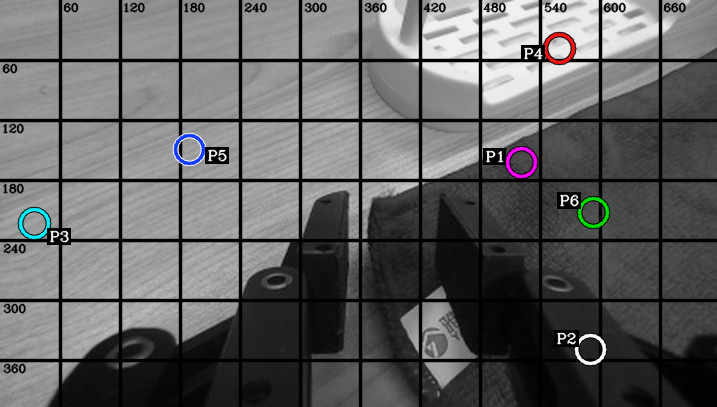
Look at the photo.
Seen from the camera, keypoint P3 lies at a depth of 10.9 cm.
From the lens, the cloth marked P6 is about 13.2 cm away.
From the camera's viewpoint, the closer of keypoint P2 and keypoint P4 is keypoint P2.
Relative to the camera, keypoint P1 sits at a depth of 13.7 cm.
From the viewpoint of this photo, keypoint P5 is 12.9 cm away.
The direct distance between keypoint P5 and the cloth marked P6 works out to 14.6 cm.
